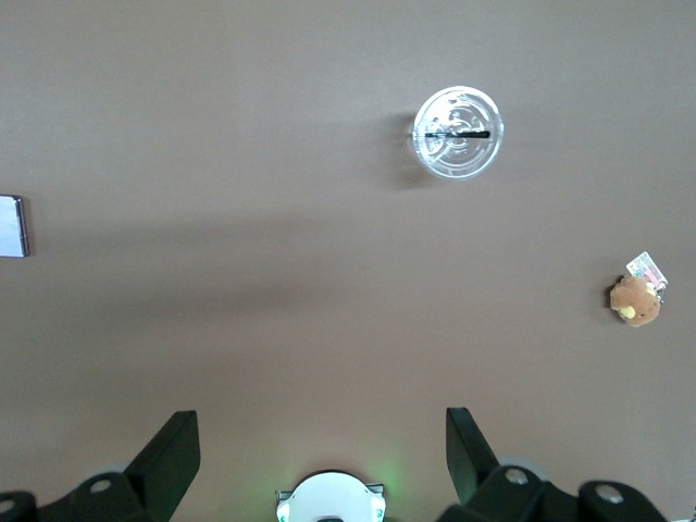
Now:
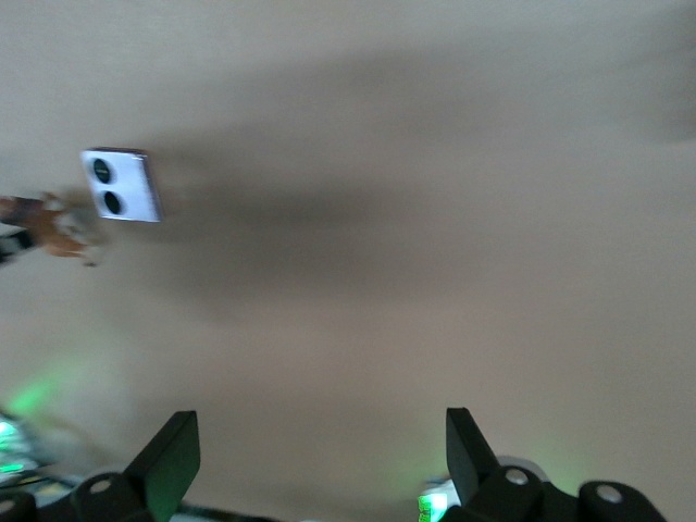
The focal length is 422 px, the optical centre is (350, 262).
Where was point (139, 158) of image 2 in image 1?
[14, 200]
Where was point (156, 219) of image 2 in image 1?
[21, 254]
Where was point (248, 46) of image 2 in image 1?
[123, 121]
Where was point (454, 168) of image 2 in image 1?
[271, 207]
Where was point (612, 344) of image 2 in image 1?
[392, 332]
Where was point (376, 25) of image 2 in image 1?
[215, 115]
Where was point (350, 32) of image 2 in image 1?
[197, 117]
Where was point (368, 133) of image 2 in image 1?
[210, 183]
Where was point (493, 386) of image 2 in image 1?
[318, 383]
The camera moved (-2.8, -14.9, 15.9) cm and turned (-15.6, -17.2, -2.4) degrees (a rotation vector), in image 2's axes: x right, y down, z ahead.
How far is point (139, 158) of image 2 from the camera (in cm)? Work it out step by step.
Match in image 1: (14, 200)
Lens distortion: small
Corrected for the turn = (14, 200) rotated by (15.6, 17.2, 2.4) degrees = (174, 85)
Shift in y = 85 − 158 = -73 px
Pixels from centre = 85 − 262 = -177 px
Depth = (focal length × move down − pixels from centre × move ahead) ÷ shift = (422 × (-14.9) − (-177) × 15.9) ÷ (-73) = (-6287.8 − (-2814.3)) ÷ (-73) = -3473.5 ÷ (-73) = 47.6 cm
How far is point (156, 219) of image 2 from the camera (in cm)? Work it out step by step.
Match in image 1: (21, 254)
Lens distortion: small
Corrected for the turn = (21, 254) rotated by (15.6, 17.2, 2.4) degrees = (184, 136)
Shift in y = 136 − 219 = -83 px
Pixels from centre = 136 − 262 = -126 px
Depth = (focal length × move down − pixels from centre × move ahead) ÷ shift = (422 × (-14.9) − (-126) × 15.9) ÷ (-83) = (-6287.8 − (-2003.4)) ÷ (-83) = -4284.4 ÷ (-83) = 51.6 cm
